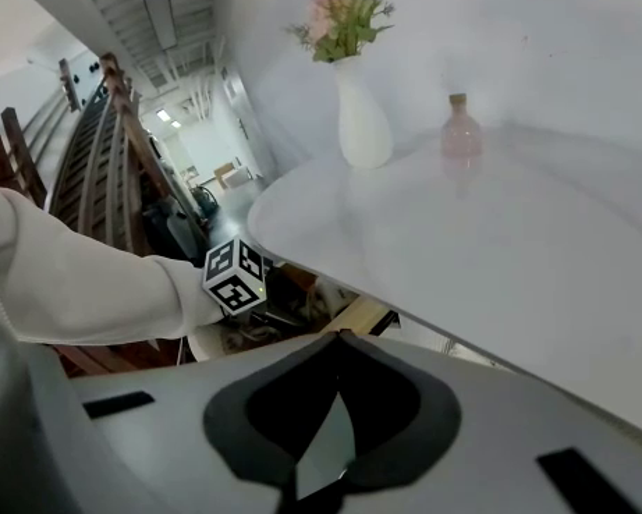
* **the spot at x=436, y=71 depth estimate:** 411 millimetres
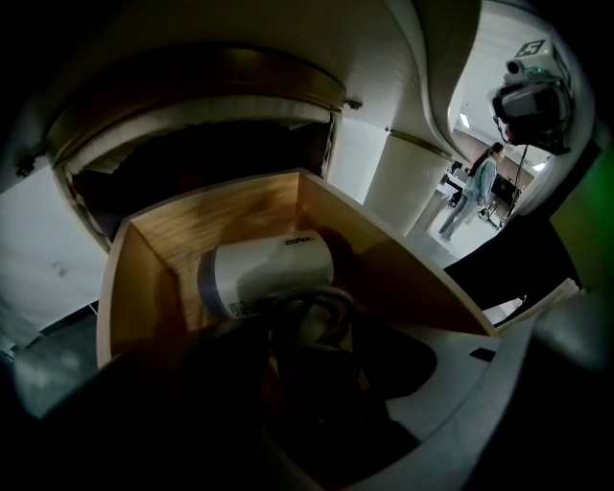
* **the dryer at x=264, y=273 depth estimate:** 107 millimetres
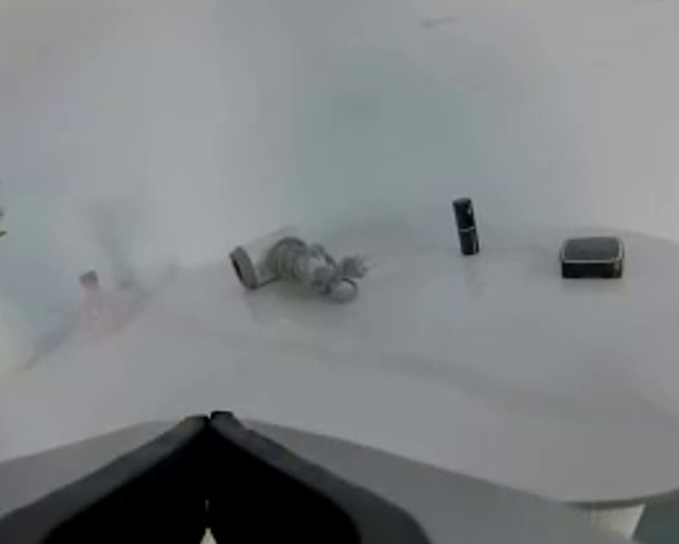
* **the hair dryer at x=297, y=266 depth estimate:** 550 millimetres
